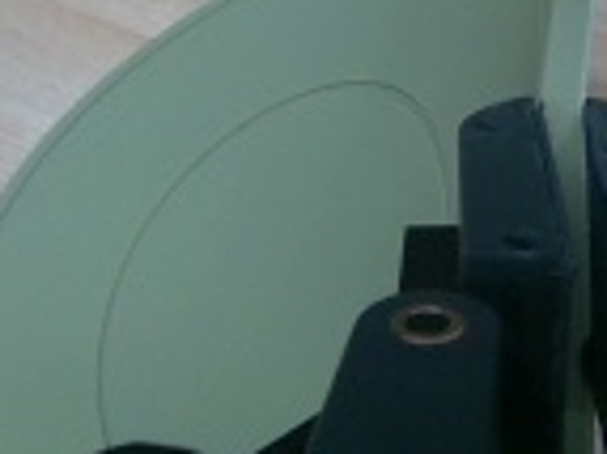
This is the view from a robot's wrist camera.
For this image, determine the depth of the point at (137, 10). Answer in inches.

About 9 in.

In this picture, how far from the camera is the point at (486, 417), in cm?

That's 6 cm.

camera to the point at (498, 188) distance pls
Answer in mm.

The point at (498, 188) sits about 85 mm away.

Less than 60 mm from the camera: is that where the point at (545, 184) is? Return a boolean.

False

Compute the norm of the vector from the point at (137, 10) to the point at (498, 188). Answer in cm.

The distance is about 16 cm.

